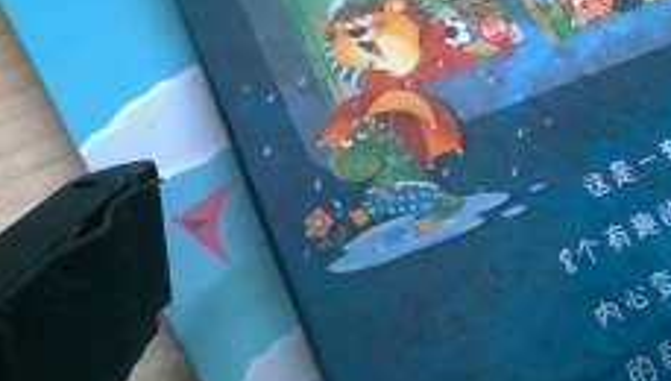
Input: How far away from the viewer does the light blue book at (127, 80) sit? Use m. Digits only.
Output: 0.129
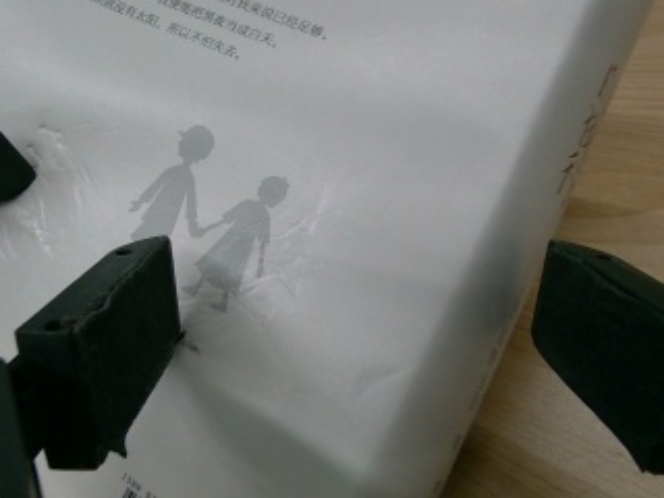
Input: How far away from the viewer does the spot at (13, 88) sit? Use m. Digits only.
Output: 0.117
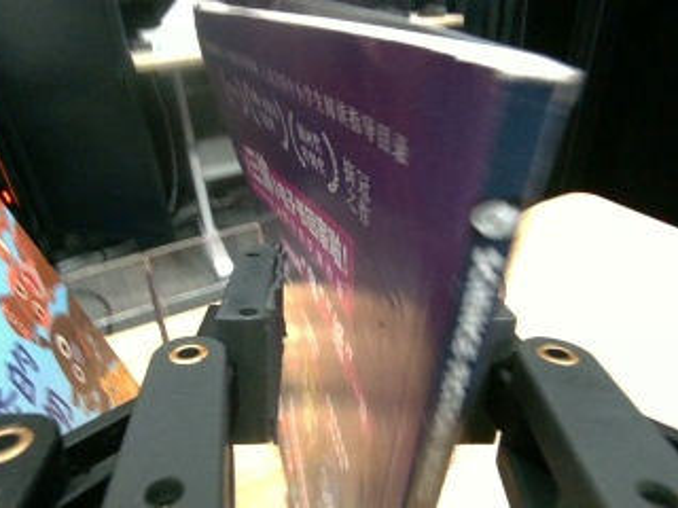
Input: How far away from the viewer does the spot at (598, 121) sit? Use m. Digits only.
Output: 1.391
